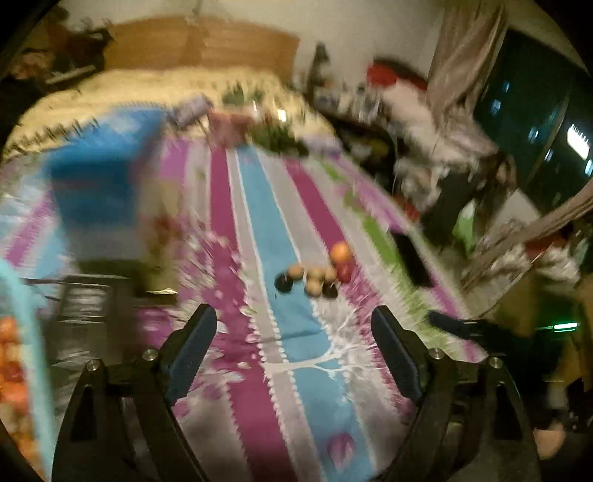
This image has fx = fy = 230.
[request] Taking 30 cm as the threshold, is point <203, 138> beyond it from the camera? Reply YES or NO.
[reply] YES
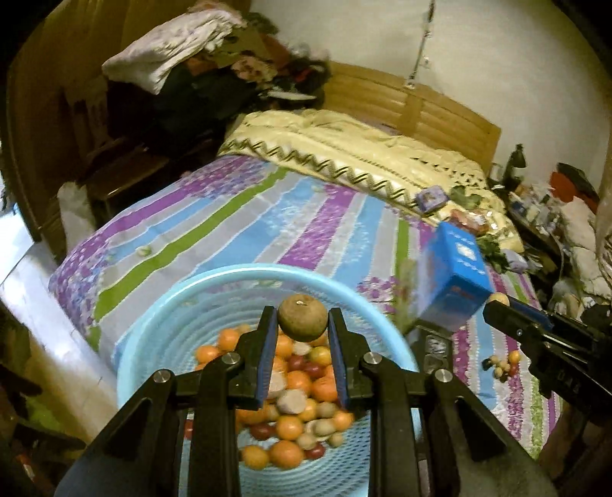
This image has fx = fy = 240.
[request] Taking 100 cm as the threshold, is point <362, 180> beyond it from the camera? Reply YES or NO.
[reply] NO
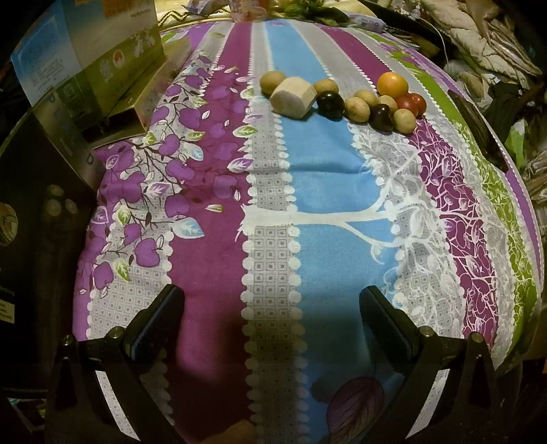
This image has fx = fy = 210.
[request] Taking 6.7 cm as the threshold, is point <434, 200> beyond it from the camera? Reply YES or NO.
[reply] YES
